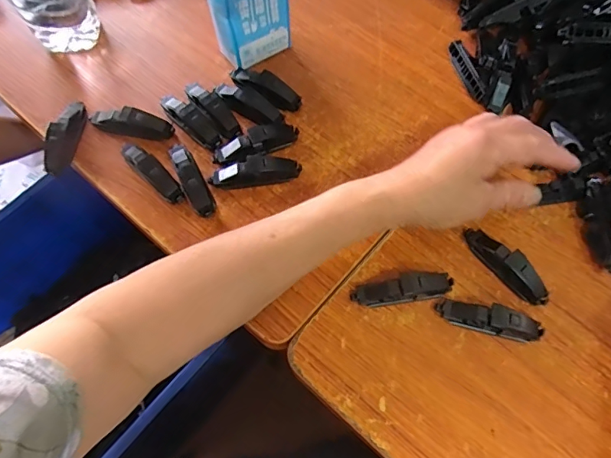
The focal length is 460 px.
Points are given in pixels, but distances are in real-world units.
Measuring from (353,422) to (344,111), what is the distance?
282 millimetres

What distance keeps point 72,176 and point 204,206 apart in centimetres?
47.7

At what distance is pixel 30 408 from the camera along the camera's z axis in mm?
225

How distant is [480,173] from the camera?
333 mm

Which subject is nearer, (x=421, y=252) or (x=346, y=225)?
(x=346, y=225)

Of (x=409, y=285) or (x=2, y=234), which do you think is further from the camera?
(x=2, y=234)

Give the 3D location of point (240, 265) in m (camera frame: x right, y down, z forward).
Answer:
(-0.043, 0.024, 0.312)

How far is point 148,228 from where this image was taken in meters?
0.403

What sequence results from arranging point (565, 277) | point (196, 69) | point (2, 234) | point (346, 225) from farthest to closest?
1. point (2, 234)
2. point (196, 69)
3. point (565, 277)
4. point (346, 225)

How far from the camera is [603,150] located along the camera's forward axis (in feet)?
1.316

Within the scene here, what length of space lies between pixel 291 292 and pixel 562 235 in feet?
0.788

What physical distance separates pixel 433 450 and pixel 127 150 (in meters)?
0.355

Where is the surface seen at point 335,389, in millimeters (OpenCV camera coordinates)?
(22, 120, 342)

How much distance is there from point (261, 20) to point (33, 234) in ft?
1.838

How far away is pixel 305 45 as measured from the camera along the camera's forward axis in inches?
19.43

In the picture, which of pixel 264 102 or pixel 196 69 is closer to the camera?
pixel 264 102

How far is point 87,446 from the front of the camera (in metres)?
0.289

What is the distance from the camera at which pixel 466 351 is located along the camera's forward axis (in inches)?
13.94

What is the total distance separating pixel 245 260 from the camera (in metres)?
0.314

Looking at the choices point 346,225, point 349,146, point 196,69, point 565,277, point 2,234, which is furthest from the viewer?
point 2,234

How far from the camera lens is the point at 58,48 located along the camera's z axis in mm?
499

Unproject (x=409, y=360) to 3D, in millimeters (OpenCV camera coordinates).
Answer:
(81, 101, 352)

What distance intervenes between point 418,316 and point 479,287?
5.8 centimetres
